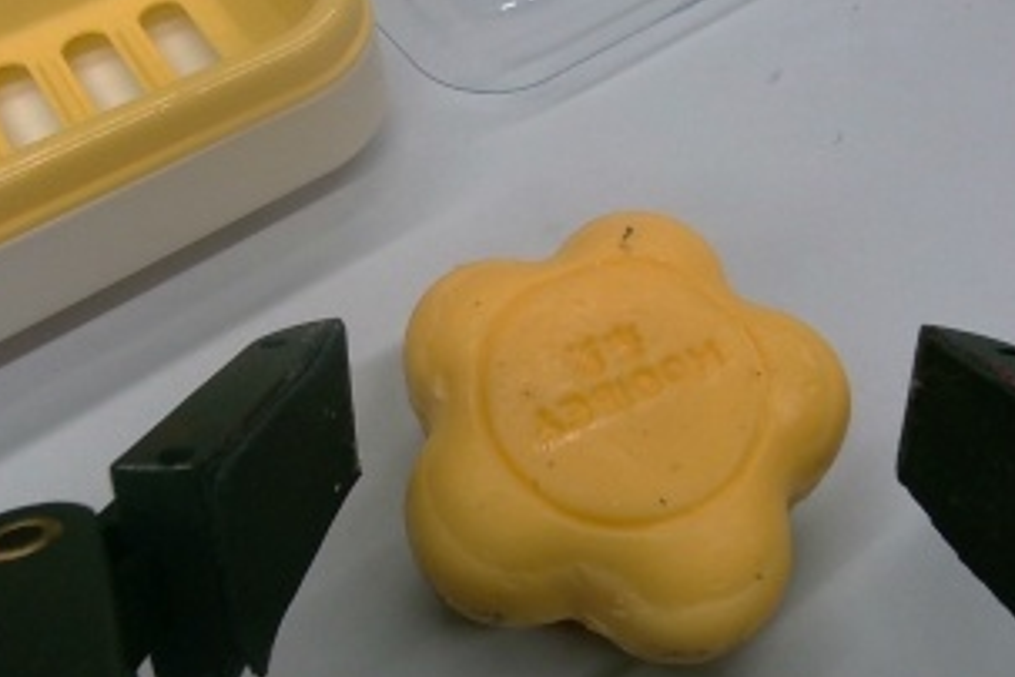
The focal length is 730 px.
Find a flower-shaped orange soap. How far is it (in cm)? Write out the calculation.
Position in the image: (624, 430)
Edges: (409, 384), (822, 474)
Size in pixels = sqrt((822 - 409)^2 + (474 - 384)^2) = 423 px
Physical size ≈ 5.8 cm
Depth = focal length * physical size / size in pixels = 730 * 5.8 / 423 = 10.0 cm
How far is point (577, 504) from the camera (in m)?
0.09
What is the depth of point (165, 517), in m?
0.06
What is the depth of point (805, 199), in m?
0.15
